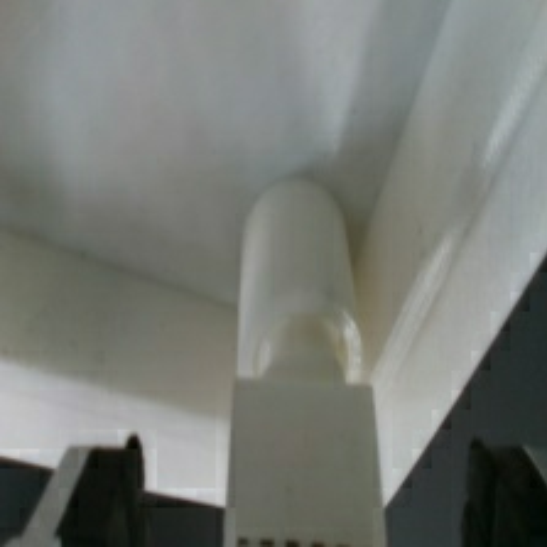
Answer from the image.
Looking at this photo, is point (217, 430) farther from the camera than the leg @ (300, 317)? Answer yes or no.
Yes
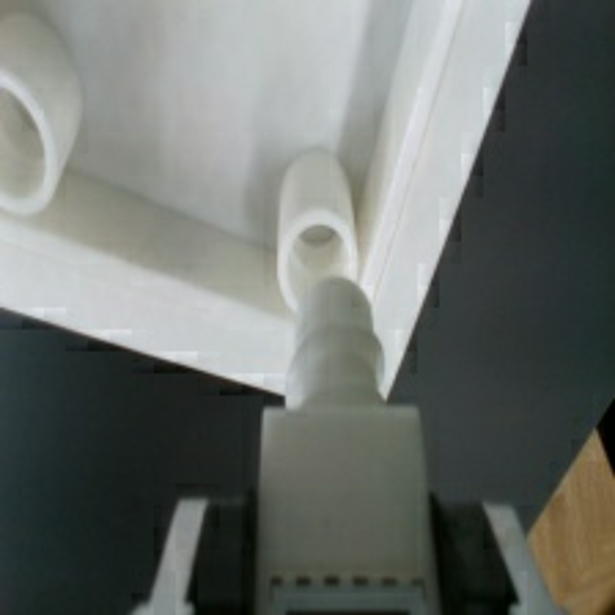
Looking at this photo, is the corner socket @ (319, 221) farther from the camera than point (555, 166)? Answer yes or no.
No
